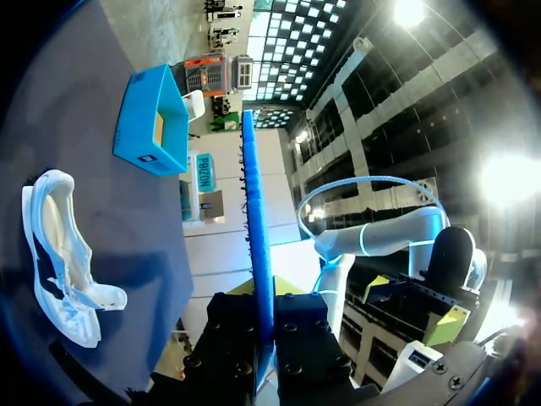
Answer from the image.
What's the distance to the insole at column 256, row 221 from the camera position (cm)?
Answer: 7.2 cm.
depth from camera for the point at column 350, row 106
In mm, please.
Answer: 4574 mm.
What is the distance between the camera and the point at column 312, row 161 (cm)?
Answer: 687.3 cm.
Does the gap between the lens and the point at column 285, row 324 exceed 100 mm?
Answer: No.
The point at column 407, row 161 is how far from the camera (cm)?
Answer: 323.0 cm.
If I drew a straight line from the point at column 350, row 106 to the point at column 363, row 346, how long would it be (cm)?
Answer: 812.8 cm.
